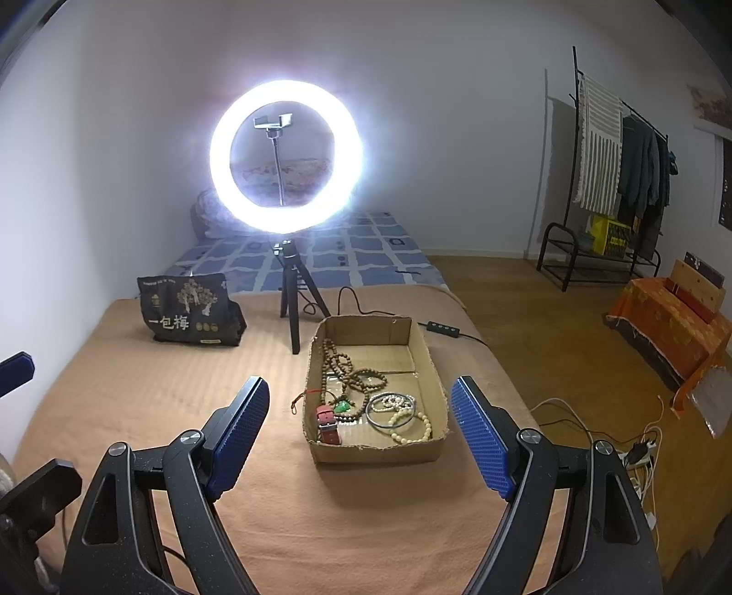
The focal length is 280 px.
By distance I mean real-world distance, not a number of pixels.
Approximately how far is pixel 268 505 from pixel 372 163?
1.697 meters

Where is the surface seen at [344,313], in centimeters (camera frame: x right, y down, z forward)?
(-3.5, 2.1, 63.0)

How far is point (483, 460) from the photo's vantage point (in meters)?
0.079

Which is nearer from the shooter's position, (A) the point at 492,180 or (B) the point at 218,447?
(B) the point at 218,447

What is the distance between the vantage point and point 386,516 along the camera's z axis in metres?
0.255

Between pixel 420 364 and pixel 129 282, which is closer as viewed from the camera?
pixel 420 364

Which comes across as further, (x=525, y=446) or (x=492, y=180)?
(x=492, y=180)

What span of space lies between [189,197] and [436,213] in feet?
4.829

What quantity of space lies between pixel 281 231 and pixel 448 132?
1548 millimetres

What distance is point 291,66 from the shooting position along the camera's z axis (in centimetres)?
116.5

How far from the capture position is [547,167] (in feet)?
5.144

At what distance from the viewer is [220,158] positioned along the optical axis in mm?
393

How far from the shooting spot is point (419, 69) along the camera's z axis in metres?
1.238

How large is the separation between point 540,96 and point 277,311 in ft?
7.293

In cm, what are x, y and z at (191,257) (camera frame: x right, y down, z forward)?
(-69.5, -19.4, 100.3)

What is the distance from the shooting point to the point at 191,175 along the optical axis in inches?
41.65

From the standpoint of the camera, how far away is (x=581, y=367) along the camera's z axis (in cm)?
89.0

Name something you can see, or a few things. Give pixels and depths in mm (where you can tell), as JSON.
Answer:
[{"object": "cream bead bracelet", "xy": [412, 424]}, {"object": "ribbed tan blanket", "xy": [151, 389], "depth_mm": 390}, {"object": "glossy black pouch", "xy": [188, 311], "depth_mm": 490}, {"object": "glowing ring light", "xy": [286, 156]}, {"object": "shallow rectangular cardboard tray", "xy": [429, 369], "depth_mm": 399}, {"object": "red strap", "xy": [330, 424], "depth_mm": 303}]
